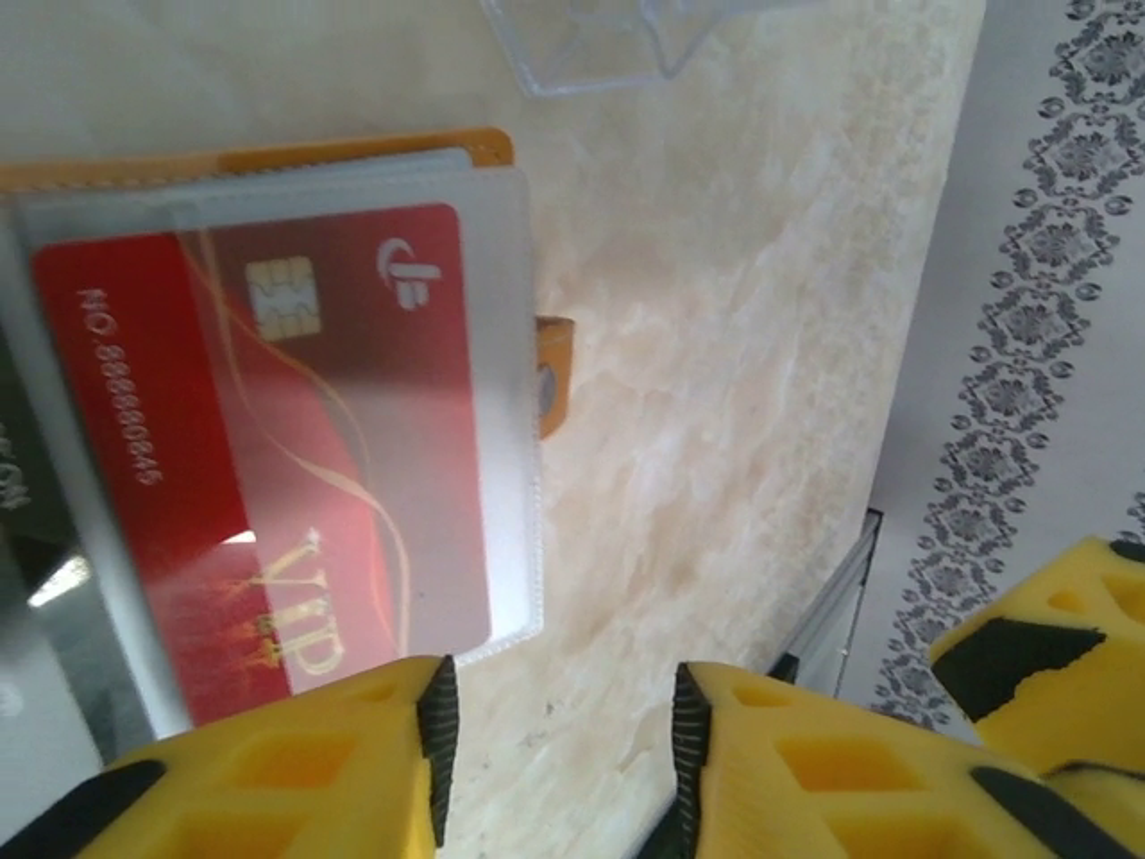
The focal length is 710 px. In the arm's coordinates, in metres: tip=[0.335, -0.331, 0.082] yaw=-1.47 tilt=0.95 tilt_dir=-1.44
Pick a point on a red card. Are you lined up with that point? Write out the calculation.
Red card: at (305, 448)
Where the gripper would land, going straight down: (349, 573)
Gap right in the picture ≈ -0.004 m
Gap up in the picture ≈ 0.023 m
Picture right, in the arm's axes = (cos(yaw), sin(yaw)) = (cos(-1.47), sin(-1.47)) = (0.101, -0.995)
Picture up, in the arm's axes = (-sin(yaw), cos(yaw)) = (0.995, 0.101)
Move = gap right × picture right + gap up × picture up = -0.004 × (0.101, -0.995) + 0.023 × (0.995, 0.101) = (0.022, 0.006) m
Target = tip + move = (0.335, -0.331) + (0.022, 0.006) = (0.357, -0.325) m
Length of the move = √(0.022² + 0.006²) = 0.023 m
Lined up (within 0.02 m)? 0.023 ≥ 0.02, so no
